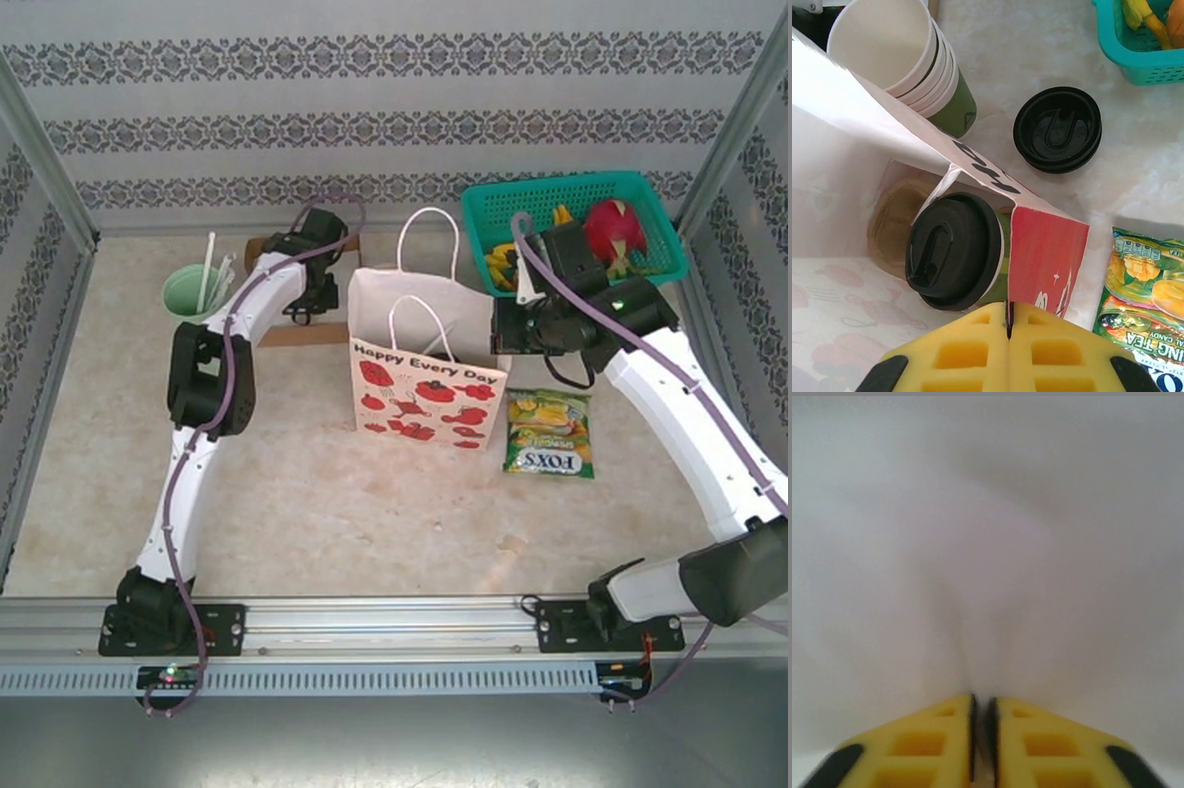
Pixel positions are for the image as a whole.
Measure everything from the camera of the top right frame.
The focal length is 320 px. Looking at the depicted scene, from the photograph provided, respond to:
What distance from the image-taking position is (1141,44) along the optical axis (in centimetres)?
34.0

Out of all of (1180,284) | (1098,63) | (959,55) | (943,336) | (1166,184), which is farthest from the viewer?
(959,55)

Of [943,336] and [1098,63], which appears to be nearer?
[943,336]

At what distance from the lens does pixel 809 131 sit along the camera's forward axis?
24.2cm

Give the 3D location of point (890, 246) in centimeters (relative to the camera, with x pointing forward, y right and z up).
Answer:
(32.9, -9.8, -5.1)

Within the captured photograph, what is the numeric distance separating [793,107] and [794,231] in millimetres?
91

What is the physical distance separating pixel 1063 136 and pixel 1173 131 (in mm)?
116

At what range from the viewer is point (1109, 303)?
0.969 ft

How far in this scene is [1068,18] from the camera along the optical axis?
0.38m

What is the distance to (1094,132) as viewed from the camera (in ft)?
1.02

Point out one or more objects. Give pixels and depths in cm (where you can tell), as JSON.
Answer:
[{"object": "loose black lid", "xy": [1057, 128], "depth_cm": 34.0}, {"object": "coffee cup", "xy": [955, 248]}, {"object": "teal basket", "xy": [1172, 66], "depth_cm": 23.6}, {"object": "paper bag", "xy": [1045, 253]}]

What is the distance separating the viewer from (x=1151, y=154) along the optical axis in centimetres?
32.6

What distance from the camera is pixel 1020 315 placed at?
0.08 meters

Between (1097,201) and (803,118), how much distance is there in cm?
27.3

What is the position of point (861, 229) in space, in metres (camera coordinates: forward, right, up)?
(0.317, -0.121, -0.033)

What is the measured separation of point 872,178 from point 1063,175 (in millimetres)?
196

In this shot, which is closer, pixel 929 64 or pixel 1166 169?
pixel 929 64

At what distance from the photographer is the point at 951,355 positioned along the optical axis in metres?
0.07
